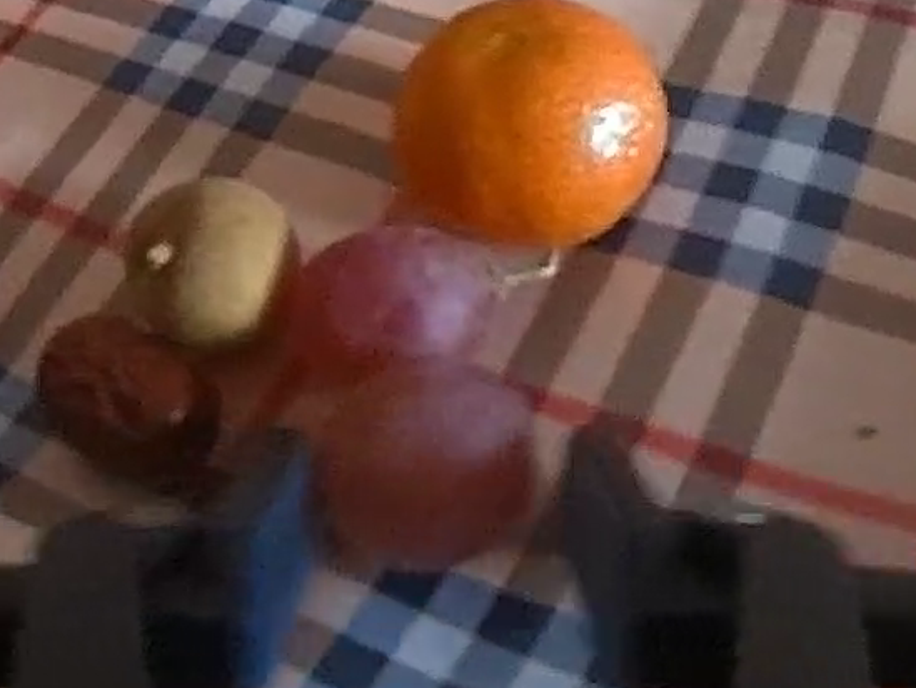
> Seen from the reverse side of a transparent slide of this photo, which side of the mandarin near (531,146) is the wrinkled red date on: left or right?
right
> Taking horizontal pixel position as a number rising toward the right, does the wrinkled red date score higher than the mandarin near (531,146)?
no
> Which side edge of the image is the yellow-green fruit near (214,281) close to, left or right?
left
